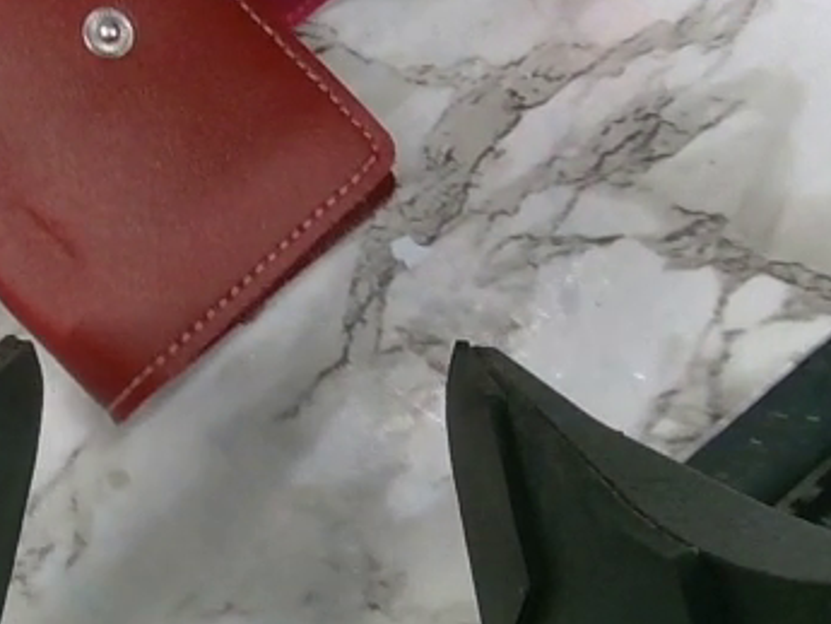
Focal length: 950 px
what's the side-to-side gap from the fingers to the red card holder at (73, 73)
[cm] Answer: 3.1 centimetres to the left
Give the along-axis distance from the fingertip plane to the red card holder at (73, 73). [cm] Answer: 5.0 centimetres
